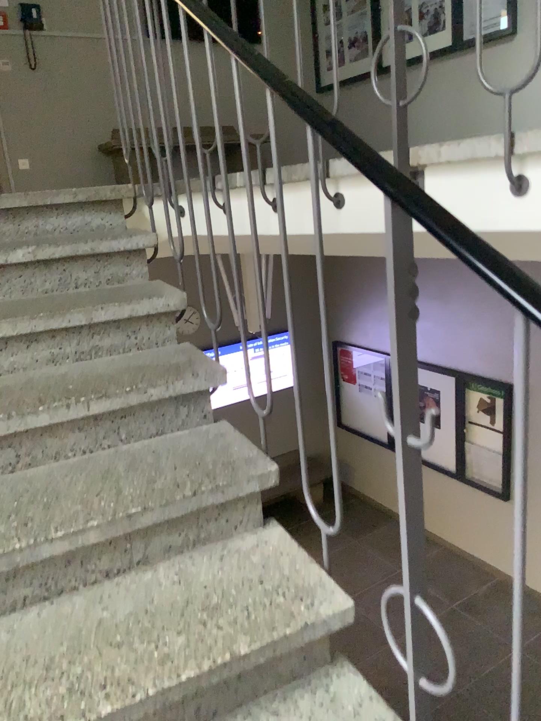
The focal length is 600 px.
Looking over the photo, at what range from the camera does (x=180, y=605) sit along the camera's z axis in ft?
3.80

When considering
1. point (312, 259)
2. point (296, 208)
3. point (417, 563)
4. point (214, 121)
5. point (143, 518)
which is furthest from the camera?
point (296, 208)

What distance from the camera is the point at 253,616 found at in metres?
1.11

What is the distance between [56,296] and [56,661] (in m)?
1.10

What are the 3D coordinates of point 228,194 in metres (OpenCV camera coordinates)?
(-0.13, -0.52, 1.95)

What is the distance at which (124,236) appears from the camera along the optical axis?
203cm

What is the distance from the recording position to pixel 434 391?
2.92 ft

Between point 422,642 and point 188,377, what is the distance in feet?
2.76

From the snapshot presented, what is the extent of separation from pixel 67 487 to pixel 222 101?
989 millimetres

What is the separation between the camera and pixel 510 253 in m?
1.45

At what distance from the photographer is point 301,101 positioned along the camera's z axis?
3.40ft

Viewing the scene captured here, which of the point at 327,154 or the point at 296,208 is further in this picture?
the point at 296,208

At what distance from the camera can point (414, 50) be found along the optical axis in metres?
1.40

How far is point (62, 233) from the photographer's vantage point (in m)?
2.06

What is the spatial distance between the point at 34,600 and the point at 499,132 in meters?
1.39

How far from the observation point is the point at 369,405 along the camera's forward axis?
3.26ft

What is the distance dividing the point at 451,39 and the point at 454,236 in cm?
44

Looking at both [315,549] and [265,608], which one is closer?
[265,608]

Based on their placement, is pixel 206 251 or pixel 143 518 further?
pixel 206 251

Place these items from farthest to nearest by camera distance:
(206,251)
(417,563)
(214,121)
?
(206,251), (214,121), (417,563)

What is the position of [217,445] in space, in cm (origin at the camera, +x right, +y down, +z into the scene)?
(-13, 23, 148)

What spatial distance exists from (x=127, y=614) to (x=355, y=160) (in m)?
0.93

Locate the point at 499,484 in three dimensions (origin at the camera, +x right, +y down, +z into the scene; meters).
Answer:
(0.29, 0.17, 0.76)
